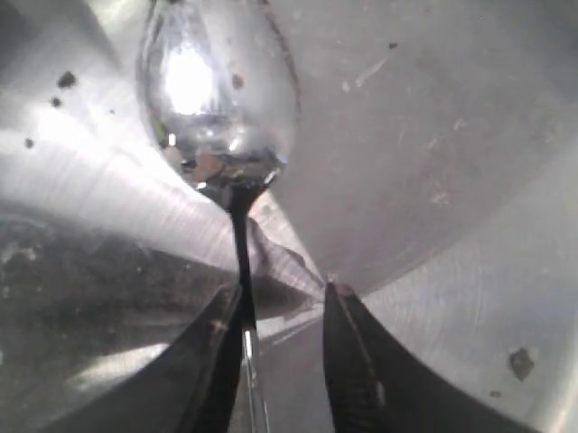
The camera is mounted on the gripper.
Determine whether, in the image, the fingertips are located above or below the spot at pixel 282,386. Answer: above
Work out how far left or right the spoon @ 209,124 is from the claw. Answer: 1.8 centimetres left
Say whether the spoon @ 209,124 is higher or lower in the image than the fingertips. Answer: higher
